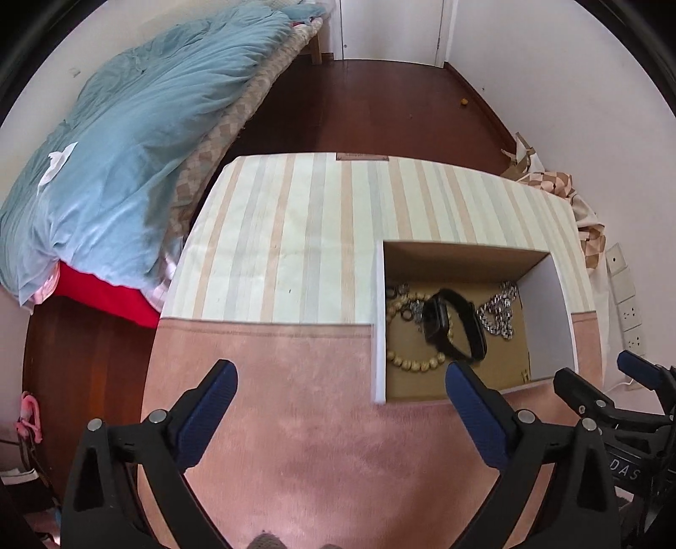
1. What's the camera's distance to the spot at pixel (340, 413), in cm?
Roughly 21.1 cm.
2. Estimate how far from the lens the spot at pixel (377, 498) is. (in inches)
Roughly 6.9 in from the viewpoint.
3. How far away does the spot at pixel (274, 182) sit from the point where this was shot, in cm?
Looks like 32.3 cm.
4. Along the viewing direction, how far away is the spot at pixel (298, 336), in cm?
It's roughly 24.1 cm from the lens.
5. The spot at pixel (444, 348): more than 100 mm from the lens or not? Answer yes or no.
Yes.
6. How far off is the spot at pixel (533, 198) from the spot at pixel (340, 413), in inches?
Around 16.0 in, point to point.
